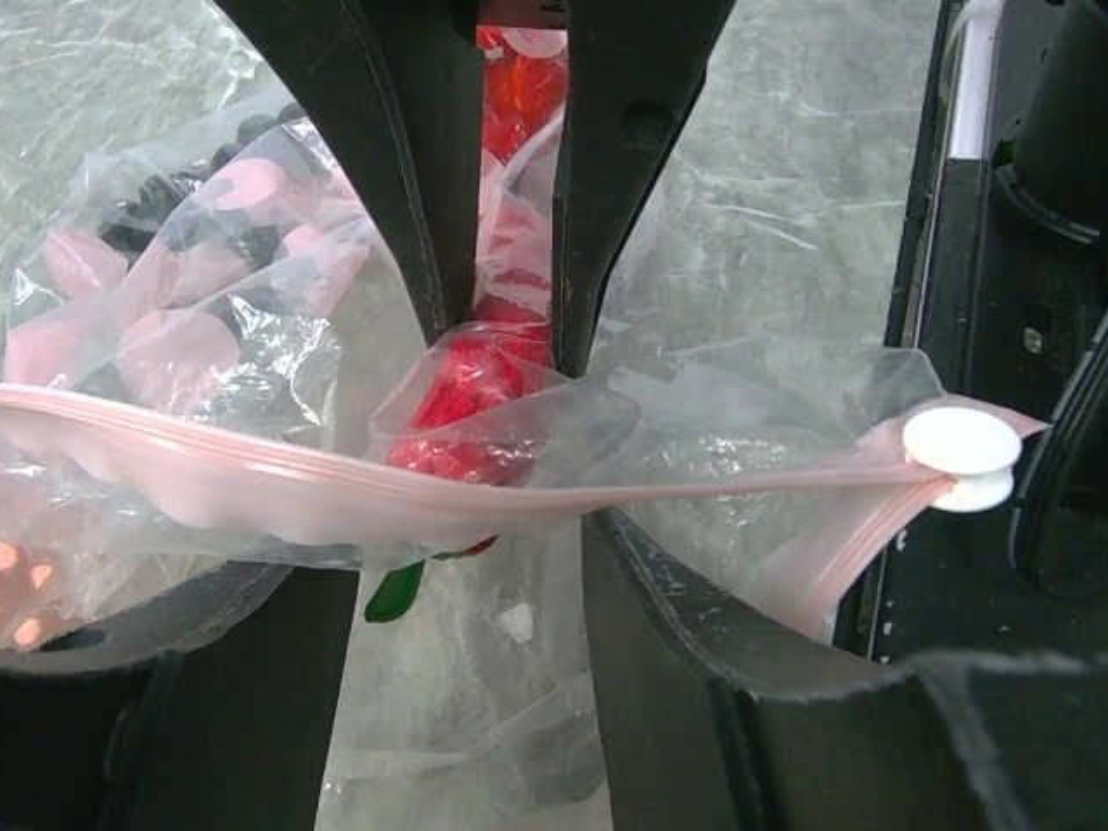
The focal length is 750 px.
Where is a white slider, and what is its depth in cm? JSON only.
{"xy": [959, 440], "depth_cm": 11.2}
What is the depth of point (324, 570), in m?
0.114
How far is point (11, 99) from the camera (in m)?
0.450
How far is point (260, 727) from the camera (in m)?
0.085
